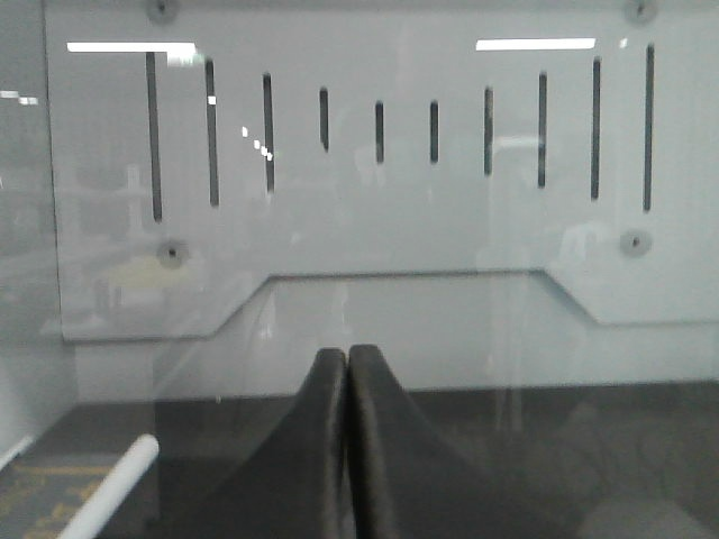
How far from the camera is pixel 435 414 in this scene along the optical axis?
0.945 meters

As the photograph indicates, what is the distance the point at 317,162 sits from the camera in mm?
984

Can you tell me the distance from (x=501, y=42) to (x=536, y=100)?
0.397ft

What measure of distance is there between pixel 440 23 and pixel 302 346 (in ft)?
2.087

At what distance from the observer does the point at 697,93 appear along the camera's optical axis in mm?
1015

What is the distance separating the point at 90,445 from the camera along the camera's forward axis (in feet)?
2.834

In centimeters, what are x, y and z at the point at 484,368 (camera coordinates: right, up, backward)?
(26.8, -23.6, -106.2)

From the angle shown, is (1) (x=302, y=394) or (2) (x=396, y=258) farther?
(2) (x=396, y=258)

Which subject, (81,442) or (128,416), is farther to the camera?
(128,416)

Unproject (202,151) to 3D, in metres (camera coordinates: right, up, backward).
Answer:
(-0.249, 0.167, -0.972)

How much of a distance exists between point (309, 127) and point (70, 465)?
64.3cm

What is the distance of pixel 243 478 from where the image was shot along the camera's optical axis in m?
0.071

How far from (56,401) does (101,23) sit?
2.127 ft

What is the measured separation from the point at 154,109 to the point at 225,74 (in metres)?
0.136

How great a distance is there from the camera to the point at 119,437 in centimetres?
88.8

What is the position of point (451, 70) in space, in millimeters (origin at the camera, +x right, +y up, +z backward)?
(189, 314, -987)

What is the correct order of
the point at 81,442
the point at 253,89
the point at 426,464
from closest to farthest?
the point at 426,464, the point at 81,442, the point at 253,89

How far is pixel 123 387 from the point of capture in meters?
1.030

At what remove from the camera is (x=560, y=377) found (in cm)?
107.3

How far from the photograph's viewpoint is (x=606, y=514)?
66.0cm

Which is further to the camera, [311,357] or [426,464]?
[311,357]

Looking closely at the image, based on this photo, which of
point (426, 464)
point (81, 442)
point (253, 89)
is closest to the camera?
point (426, 464)

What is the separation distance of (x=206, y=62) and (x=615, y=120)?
2.419ft
